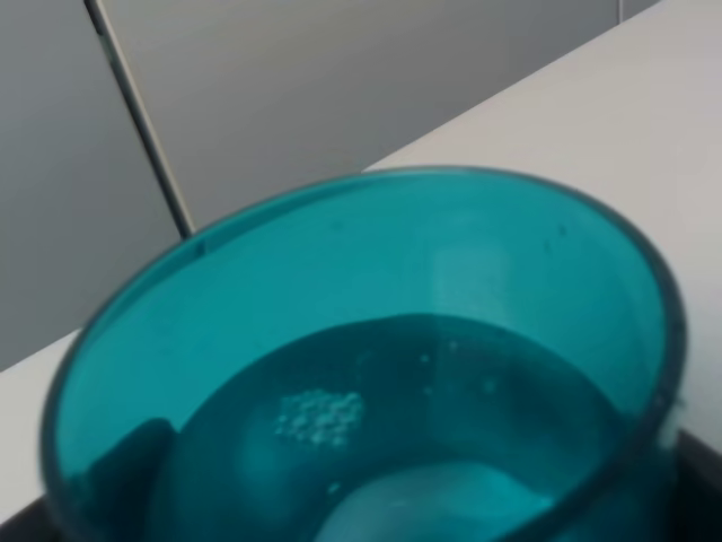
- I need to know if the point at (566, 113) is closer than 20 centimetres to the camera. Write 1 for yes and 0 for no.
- 0
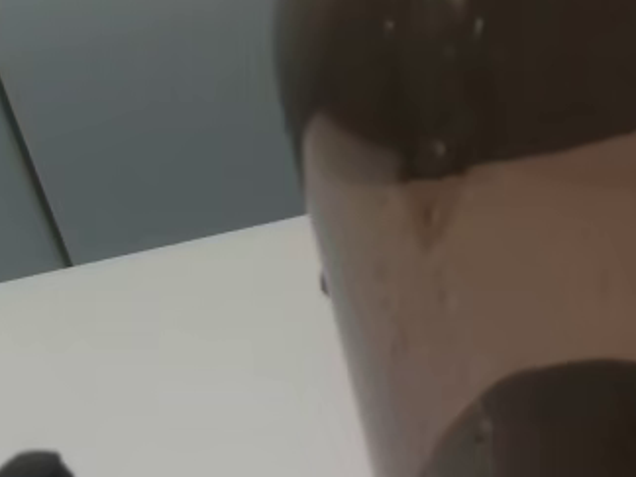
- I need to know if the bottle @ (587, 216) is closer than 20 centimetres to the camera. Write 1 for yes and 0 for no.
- 1
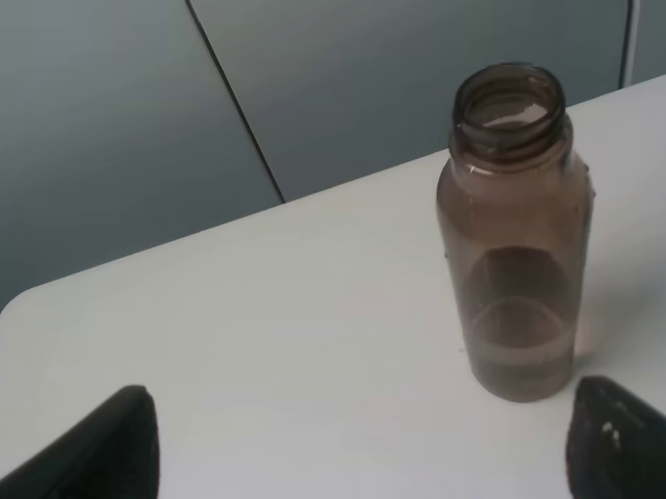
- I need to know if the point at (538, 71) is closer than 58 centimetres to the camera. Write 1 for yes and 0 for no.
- 1
